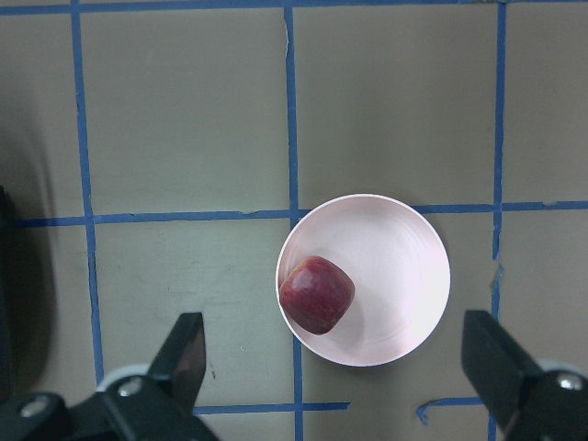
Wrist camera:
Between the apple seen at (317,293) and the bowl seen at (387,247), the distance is 117 millimetres.
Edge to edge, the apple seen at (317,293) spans 68 millimetres.
